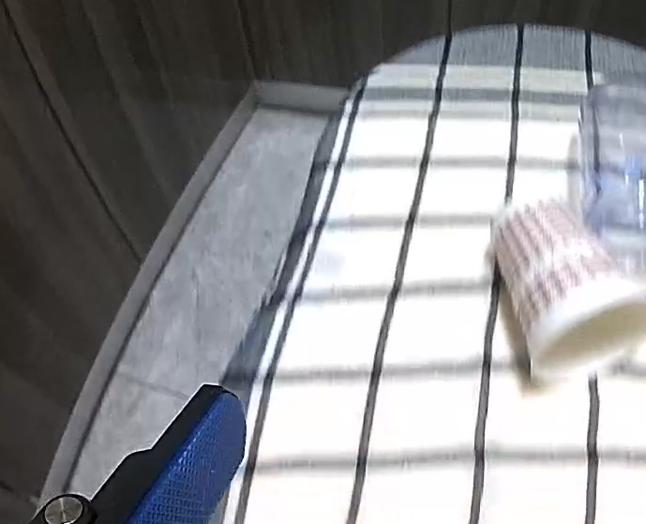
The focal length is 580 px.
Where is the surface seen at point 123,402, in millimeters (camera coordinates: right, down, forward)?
(-335, 225, 883)

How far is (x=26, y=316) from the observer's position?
66.5 centimetres

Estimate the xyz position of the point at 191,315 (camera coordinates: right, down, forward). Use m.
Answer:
(-0.224, 0.089, 0.952)

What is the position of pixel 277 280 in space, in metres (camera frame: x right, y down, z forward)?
(-0.030, 0.012, 0.368)

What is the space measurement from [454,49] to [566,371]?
31.3cm

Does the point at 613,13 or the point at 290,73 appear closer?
the point at 613,13

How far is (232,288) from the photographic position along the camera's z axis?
97.0 cm

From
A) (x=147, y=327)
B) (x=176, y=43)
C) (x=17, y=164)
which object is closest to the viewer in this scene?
(x=17, y=164)

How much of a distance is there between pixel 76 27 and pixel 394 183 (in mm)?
493

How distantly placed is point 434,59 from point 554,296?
28.7cm

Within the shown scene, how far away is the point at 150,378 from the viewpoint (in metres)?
0.900

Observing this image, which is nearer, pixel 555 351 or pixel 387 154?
pixel 555 351

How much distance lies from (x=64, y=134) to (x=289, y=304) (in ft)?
1.585

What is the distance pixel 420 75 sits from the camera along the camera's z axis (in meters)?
0.461

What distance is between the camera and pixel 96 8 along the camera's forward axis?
65.3 centimetres

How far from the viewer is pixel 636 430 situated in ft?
0.886

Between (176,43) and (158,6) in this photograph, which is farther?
(176,43)

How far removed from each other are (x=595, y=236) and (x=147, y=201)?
0.748 meters

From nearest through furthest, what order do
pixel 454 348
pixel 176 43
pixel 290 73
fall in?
pixel 454 348
pixel 176 43
pixel 290 73

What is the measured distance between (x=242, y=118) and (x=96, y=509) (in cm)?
111.1

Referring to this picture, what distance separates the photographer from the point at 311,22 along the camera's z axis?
0.965 meters

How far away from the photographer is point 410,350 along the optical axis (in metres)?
0.322

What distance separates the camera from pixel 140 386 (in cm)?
89.4
